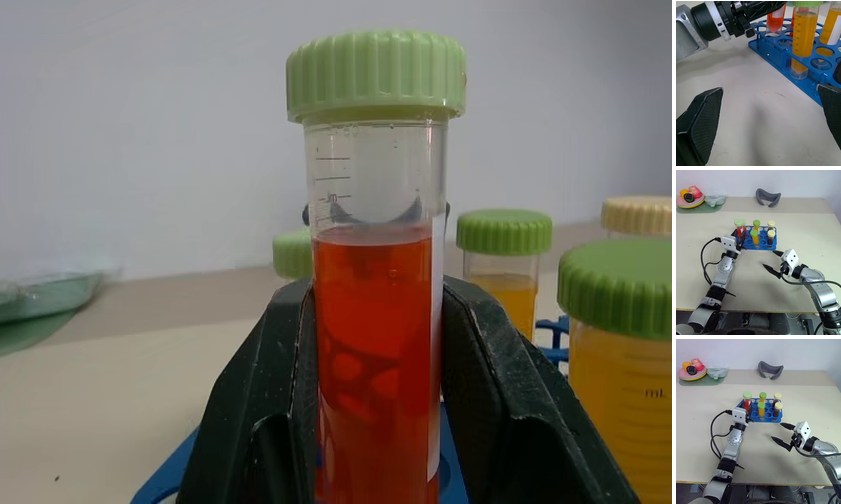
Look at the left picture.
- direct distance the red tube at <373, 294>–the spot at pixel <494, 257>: 10.0 cm
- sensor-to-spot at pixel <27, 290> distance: 41.6 cm
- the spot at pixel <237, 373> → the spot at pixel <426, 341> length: 3.6 cm
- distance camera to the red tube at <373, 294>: 7.5 cm
